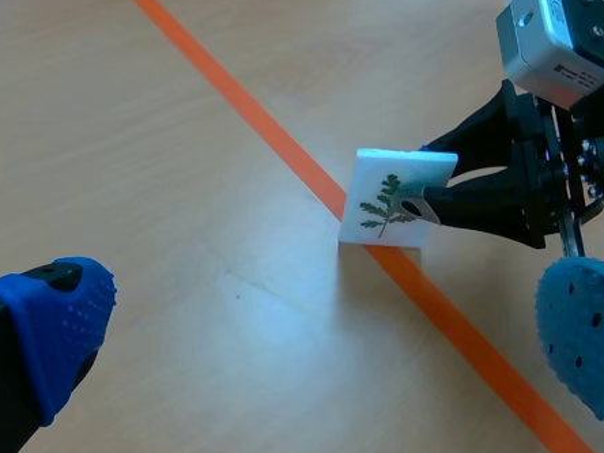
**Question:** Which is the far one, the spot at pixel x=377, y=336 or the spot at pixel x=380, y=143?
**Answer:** the spot at pixel x=380, y=143

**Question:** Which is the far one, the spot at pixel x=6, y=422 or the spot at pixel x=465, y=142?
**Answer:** the spot at pixel x=465, y=142

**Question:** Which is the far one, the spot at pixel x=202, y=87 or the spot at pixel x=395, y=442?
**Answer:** the spot at pixel x=202, y=87

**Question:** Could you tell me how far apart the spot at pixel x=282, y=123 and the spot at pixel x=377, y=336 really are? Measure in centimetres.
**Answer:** 19.6 cm

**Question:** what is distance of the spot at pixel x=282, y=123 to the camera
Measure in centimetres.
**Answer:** 43.5 cm

